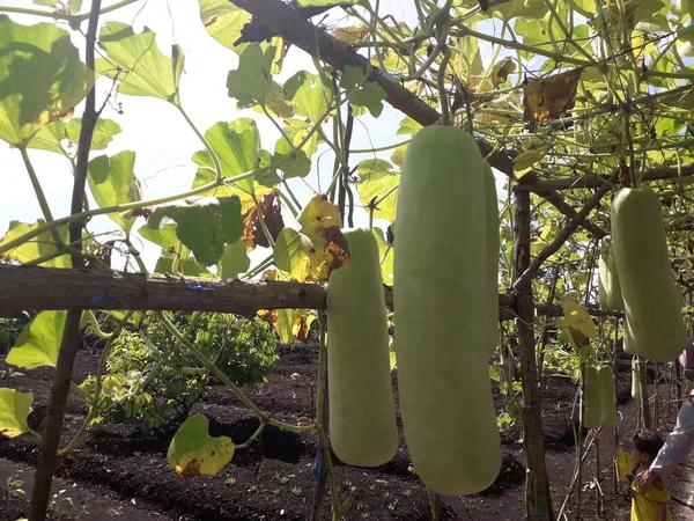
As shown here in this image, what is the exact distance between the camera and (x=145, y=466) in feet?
12.7

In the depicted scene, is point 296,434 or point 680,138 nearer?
point 680,138

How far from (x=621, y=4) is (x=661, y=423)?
617cm

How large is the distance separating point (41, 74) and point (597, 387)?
2.86 meters

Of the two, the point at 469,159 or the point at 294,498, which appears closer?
the point at 469,159

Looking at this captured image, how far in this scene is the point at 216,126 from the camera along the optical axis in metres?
0.84

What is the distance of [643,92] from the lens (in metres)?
1.40

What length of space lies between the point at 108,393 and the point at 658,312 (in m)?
1.26

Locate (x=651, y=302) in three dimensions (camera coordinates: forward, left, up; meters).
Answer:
(1.16, -0.66, -0.09)

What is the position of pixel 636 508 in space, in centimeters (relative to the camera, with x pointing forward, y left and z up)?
(293, -157, -135)

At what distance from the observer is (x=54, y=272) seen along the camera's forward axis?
0.50m

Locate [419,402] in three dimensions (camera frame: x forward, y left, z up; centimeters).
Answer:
(60, -8, -16)

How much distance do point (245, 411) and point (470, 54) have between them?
4459 mm

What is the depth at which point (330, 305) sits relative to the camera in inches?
33.6

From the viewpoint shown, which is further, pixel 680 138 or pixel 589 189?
pixel 589 189

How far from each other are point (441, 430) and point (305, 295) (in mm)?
300

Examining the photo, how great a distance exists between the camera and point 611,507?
3791 mm

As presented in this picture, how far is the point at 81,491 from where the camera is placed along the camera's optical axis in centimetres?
359

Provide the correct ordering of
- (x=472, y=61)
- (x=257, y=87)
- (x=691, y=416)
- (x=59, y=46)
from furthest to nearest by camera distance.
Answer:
1. (x=691, y=416)
2. (x=472, y=61)
3. (x=257, y=87)
4. (x=59, y=46)

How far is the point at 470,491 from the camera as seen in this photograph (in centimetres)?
60

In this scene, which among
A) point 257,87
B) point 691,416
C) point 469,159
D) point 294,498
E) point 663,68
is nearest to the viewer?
point 469,159

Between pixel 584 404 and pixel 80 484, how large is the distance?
10.8ft

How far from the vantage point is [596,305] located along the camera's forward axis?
334 cm
